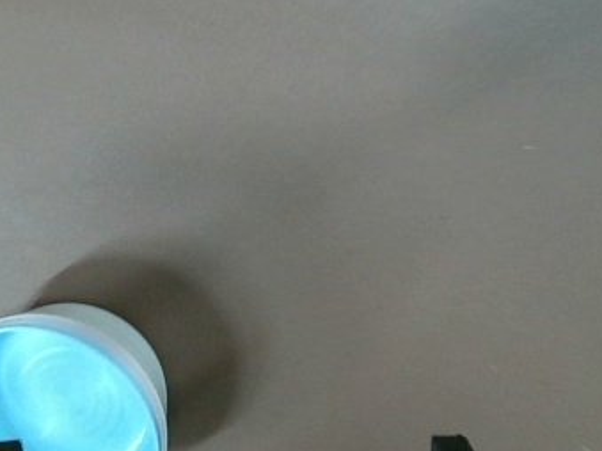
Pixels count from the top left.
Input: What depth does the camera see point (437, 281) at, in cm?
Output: Roughly 35.2 centimetres.
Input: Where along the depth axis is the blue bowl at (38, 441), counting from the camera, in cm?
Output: It's about 34.0 centimetres away.
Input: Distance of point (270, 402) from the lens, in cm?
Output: 37.9 centimetres.
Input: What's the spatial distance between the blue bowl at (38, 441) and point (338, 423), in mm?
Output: Estimated: 156 millimetres.
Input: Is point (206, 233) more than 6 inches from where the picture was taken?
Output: yep
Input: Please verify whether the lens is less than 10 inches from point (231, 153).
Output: nope
